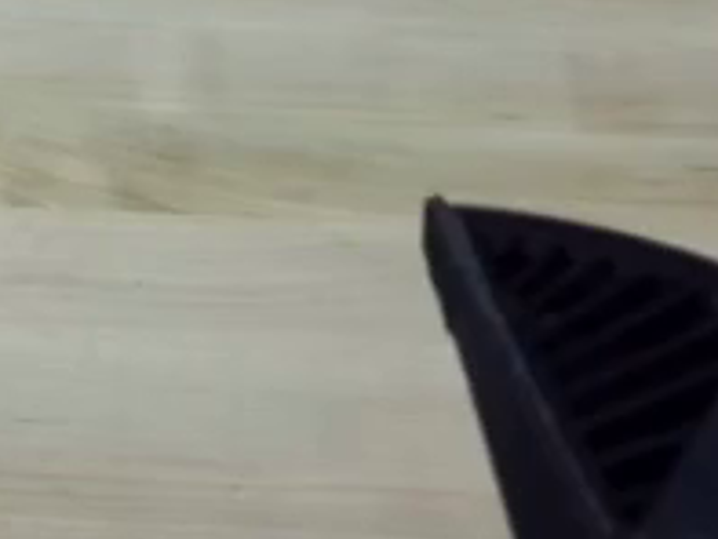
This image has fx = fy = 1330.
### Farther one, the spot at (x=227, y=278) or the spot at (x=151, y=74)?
spot at (x=151, y=74)

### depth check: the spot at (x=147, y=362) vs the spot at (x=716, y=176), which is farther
spot at (x=716, y=176)

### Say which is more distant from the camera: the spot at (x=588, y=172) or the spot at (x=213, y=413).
spot at (x=588, y=172)

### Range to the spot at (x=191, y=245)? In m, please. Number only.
0.39

